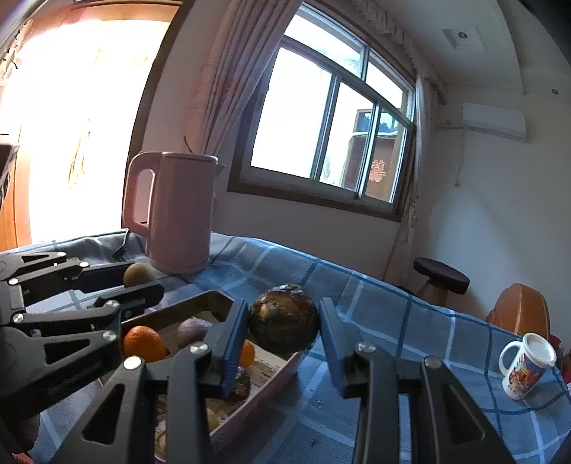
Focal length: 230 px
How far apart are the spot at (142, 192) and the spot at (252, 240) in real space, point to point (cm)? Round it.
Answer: 75 cm
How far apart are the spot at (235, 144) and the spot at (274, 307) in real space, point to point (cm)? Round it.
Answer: 115 cm
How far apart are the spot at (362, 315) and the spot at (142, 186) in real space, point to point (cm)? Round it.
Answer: 103 cm
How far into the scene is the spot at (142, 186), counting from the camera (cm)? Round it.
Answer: 90 cm
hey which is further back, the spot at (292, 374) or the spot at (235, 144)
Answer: the spot at (235, 144)
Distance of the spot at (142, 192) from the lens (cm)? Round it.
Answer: 91 cm
